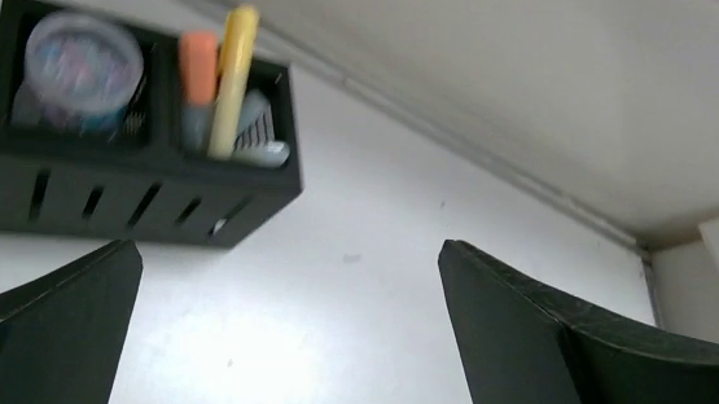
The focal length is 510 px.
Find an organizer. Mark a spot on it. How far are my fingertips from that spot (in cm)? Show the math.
Where the fingertips would meet: pixel (288, 250), depth ≈ 14.9 cm
Organizer: pixel (130, 184), depth ≈ 30.4 cm
Ahead = object depth - fingertip depth = 30.4 - 14.9 = 15.5 cm
Right of the fingertips ≈ -10.1 cm
Down from the fingertips ≈ -2.3 cm
Total distance = √(ahead² + right² + down²) = √(15.5² + (-10.1)² + (-2.3)²) = 18.6 cm
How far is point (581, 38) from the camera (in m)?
0.529
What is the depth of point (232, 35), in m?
0.341
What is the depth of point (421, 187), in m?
0.604
